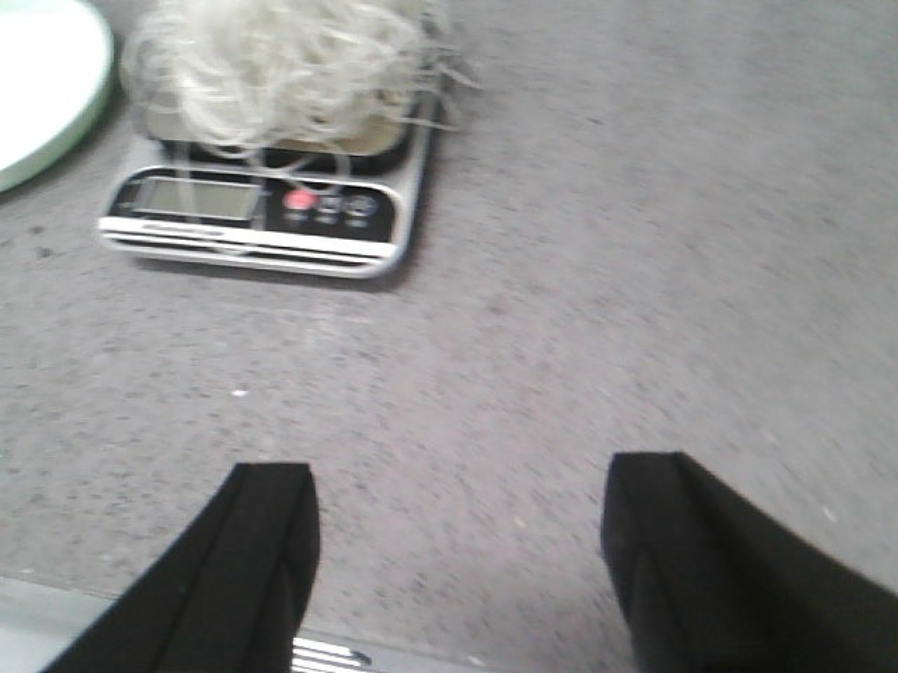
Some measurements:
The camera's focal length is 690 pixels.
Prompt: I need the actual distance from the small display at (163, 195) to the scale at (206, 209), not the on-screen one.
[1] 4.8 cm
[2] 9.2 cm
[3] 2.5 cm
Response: 3

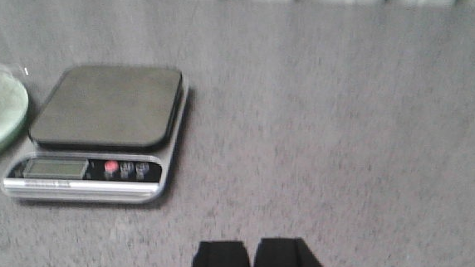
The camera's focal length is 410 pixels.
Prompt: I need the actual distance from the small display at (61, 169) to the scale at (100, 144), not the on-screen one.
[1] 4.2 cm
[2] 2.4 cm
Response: 1

